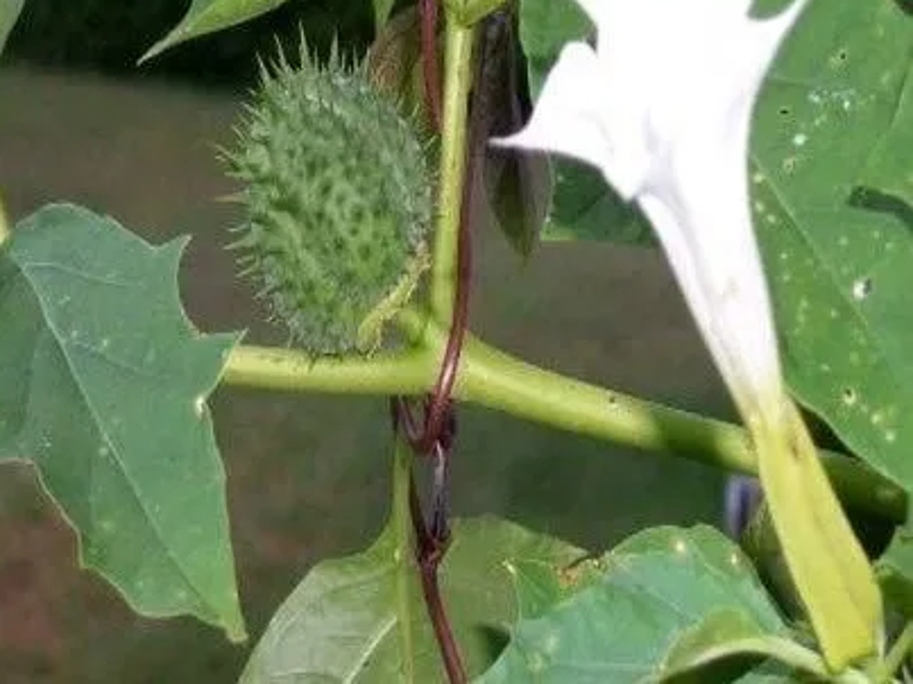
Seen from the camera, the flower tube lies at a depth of 322 mm.
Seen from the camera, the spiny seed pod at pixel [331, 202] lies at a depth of 457 mm.
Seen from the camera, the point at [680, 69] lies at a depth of 313 mm.
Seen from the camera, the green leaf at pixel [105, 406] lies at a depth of 399 mm.
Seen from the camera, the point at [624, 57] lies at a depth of 315 mm.
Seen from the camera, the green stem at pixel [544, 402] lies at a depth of 418 mm.
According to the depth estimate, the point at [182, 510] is 391 mm from the camera.
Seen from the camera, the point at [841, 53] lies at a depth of 381 mm.
